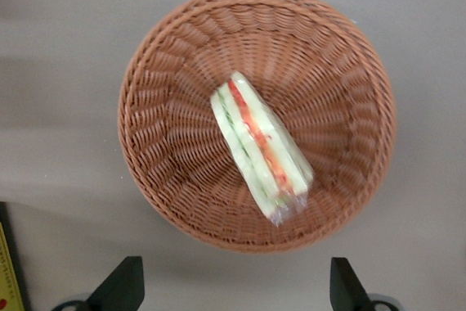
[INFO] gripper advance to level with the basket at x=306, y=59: 203 mm.
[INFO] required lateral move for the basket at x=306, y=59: Right.
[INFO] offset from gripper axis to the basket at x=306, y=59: Right: 61 mm, up: 129 mm.
